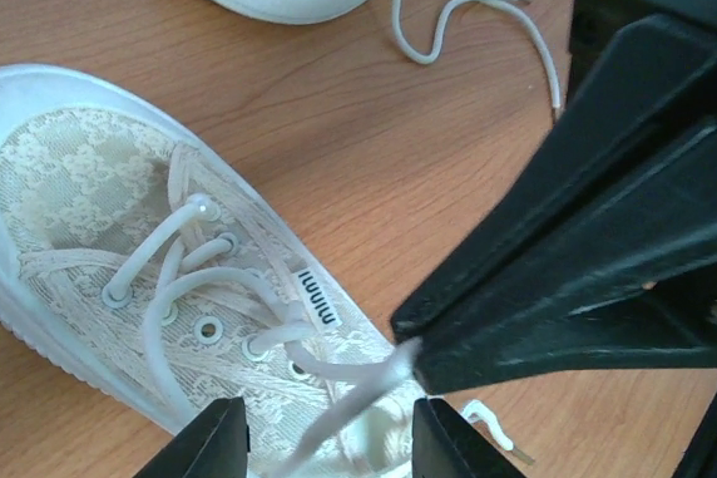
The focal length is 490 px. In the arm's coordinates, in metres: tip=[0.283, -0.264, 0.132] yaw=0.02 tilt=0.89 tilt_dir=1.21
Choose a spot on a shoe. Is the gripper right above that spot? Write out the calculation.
Shoe: pixel (97, 227)
Going straight down, the gripper lands at: (321, 429)
Offset right in the picture ≈ -0.052 m
Offset up in the picture ≈ 0.067 m
Picture right, in the arm's axes = (cos(yaw), sin(yaw)) = (cos(0.02), sin(0.02)) = (1.000, 0.020)
Picture up, in the arm's axes = (-sin(yaw), cos(yaw)) = (-0.020, 1.000)
Move = offset right × picture right + offset up × picture up = -0.052 × (1.000, 0.020) + 0.067 × (-0.020, 1.000) = (-0.053, 0.066) m
Target = tip + move = (0.283, -0.264) + (-0.053, 0.066) = (0.230, -0.198) m
Distance to move = √((-0.053)² + 0.066²) = 0.085 m
Lined up (within 0.02 m)? 0.085 ≥ 0.02, so no
